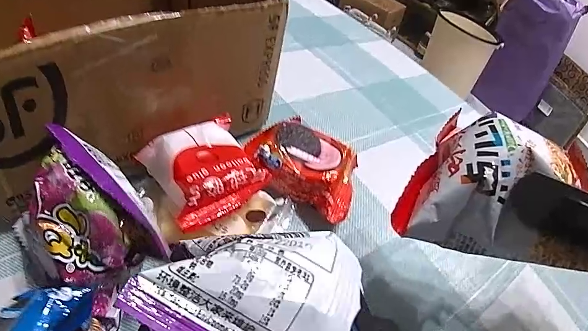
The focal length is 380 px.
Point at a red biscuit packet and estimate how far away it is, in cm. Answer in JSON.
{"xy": [312, 170], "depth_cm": 23.1}
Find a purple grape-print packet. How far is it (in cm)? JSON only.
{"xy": [83, 225], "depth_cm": 15.3}
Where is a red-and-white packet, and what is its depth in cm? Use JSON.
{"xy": [207, 176], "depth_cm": 19.9}
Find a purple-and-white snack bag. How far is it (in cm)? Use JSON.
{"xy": [256, 294], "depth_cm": 8.4}
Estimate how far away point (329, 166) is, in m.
0.24
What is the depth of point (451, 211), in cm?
16.3
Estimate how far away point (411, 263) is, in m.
0.23
